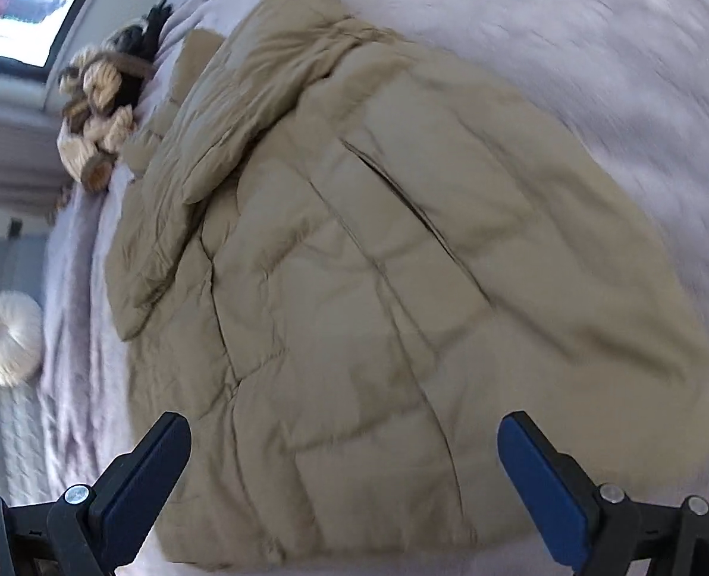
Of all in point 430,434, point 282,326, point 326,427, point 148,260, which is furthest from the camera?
point 148,260

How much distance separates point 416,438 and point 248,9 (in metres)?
0.605

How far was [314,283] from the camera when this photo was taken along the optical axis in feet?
0.753

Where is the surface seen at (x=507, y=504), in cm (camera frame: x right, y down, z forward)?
(6.6, 9.1, 12.7)

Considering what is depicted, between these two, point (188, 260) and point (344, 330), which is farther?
point (188, 260)

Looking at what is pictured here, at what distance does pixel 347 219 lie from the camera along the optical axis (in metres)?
0.219

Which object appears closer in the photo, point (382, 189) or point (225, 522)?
point (382, 189)

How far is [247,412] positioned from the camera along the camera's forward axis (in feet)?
0.824

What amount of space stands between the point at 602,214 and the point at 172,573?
2.035 ft

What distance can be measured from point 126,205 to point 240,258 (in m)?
0.316

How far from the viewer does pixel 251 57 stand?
0.263 m

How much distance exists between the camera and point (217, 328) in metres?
0.296

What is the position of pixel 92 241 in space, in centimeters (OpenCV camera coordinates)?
(-67.3, -13.3, 76.8)

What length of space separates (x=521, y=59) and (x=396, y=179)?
115 mm

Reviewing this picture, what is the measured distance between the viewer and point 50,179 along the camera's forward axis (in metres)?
1.513

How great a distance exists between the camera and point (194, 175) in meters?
0.291

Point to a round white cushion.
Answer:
[5, 337]

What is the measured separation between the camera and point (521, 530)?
121 mm

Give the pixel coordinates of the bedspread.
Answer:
(650, 84)
